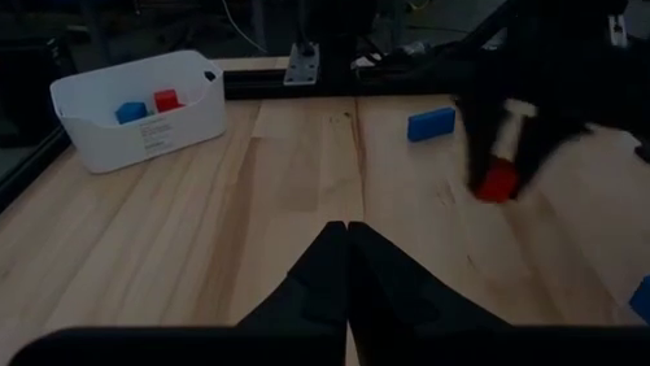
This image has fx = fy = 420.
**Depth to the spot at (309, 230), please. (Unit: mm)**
400 millimeters.

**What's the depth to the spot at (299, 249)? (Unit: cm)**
38 centimeters.

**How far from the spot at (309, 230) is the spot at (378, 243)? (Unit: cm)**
31 centimeters.

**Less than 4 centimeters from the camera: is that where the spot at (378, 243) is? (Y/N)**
N.

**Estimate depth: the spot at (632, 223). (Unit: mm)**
394 millimeters.

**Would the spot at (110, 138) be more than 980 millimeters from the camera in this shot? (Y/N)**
N.

